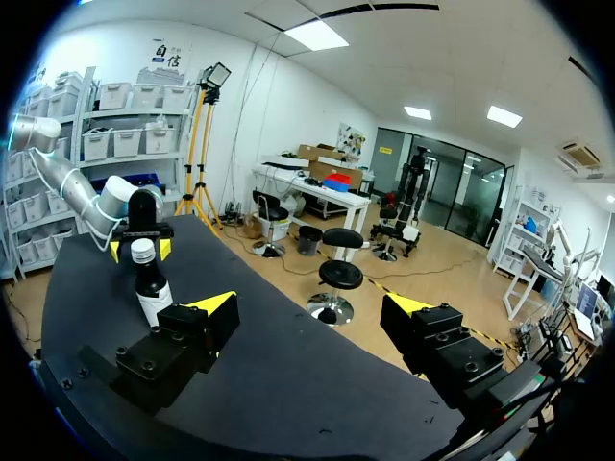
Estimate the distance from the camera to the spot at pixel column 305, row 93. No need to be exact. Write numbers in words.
Two hundred sixty-eight centimetres.
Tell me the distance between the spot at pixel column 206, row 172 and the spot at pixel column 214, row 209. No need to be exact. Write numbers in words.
Forty-seven centimetres.
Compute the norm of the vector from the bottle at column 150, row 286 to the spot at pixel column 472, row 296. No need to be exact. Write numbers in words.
Two hundred seventy-two centimetres.
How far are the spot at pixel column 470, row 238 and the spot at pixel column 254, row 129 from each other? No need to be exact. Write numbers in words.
Four hundred ninety-seven centimetres.
